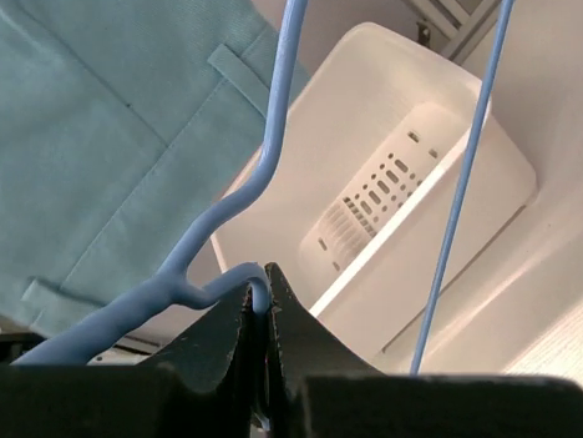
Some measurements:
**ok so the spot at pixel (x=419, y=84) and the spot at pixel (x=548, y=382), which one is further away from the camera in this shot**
The spot at pixel (x=419, y=84).

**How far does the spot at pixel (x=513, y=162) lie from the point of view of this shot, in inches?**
Close to 18.6 inches.

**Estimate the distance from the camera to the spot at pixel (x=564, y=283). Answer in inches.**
It's roughly 18.6 inches from the lens.

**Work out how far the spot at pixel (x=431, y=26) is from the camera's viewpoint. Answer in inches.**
Estimated at 25.2 inches.

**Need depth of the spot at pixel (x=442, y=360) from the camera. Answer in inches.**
Around 21.1 inches.

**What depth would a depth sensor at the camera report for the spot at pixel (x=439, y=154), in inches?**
Depth: 24.2 inches.

